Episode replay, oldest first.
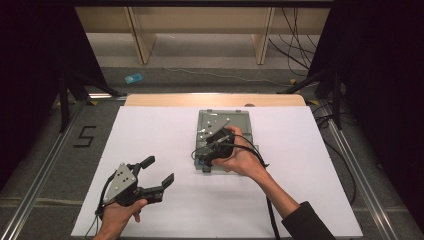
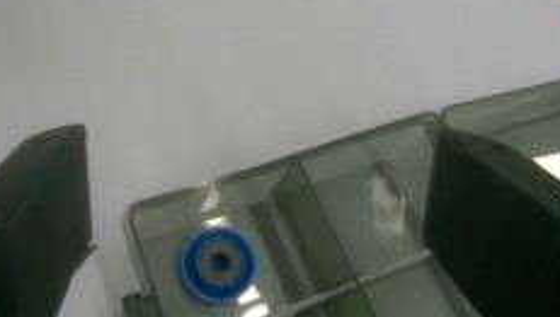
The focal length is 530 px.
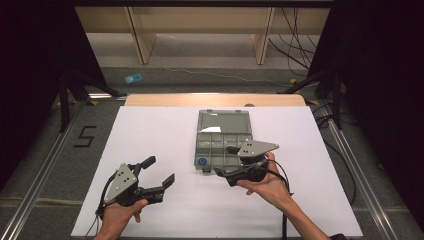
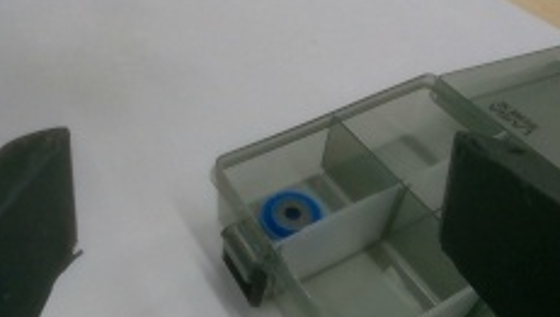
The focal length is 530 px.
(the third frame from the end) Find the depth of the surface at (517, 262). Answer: Around 8.2 cm
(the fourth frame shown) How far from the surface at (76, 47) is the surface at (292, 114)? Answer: Around 15.5 cm
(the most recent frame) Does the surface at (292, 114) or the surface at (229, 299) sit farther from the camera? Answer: The surface at (292, 114)
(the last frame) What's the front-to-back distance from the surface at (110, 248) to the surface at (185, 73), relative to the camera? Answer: Around 9.0 cm
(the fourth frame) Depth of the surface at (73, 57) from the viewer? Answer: Around 33.3 cm
